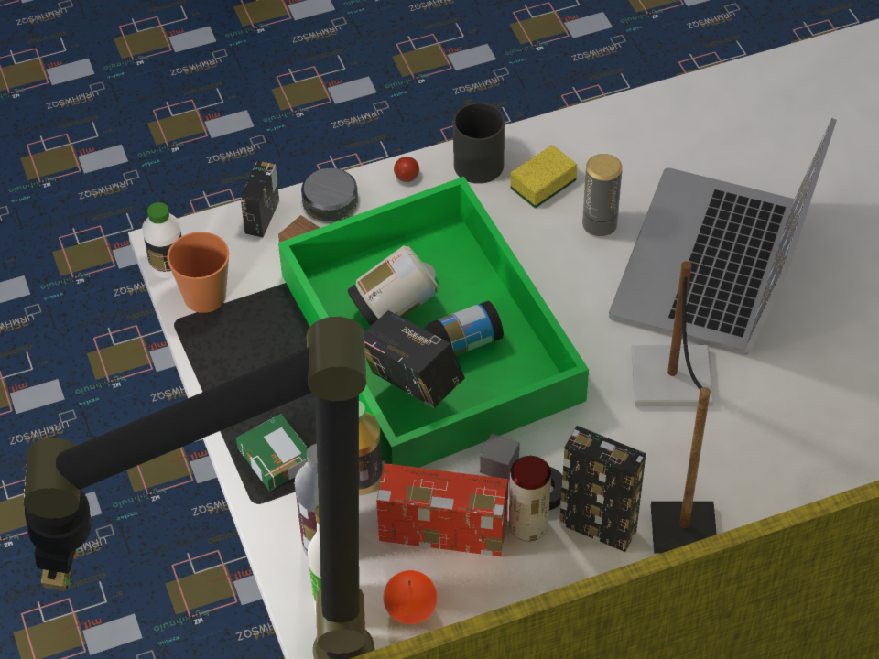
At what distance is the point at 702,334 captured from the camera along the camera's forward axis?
2.92 m

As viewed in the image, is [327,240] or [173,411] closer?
[173,411]

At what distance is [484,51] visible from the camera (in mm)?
4296

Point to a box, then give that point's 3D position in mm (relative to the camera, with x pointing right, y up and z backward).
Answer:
(273, 451), at (-228, -168, -2785)

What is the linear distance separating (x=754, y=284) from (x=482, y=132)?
49.0 centimetres

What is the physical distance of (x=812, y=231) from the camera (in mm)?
3055

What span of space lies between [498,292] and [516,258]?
3.02 inches

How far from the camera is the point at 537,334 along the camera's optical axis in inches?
115.35

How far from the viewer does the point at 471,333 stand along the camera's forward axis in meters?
2.88

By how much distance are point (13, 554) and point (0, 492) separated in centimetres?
13.4

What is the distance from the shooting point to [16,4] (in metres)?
4.40

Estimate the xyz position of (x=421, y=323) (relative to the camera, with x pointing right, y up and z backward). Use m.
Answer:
(-0.026, 0.009, -2.951)

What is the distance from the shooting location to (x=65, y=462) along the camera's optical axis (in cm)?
218.4

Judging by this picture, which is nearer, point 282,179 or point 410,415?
point 410,415

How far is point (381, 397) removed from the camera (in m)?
2.87

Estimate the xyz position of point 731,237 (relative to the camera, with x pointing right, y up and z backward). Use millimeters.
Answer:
(436, 138, -3032)

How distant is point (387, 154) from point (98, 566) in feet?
3.56

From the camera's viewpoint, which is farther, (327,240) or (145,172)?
(145,172)
